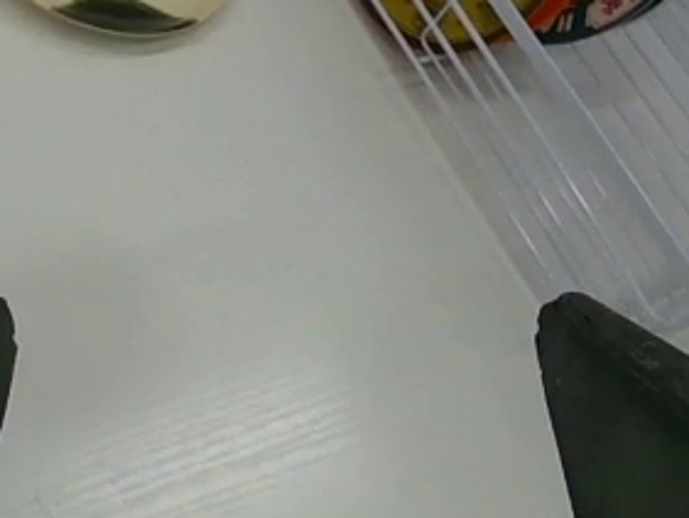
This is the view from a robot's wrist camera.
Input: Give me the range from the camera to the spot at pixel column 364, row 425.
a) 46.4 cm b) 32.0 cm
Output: a
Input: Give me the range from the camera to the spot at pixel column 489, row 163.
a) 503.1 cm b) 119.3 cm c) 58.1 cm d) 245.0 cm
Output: c
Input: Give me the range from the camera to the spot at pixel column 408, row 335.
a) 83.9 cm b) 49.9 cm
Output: b
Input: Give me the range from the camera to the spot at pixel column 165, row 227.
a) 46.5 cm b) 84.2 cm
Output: a
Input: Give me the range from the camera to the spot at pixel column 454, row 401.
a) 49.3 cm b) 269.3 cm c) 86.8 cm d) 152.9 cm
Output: a
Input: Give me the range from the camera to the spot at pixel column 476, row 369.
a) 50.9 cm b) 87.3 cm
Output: a
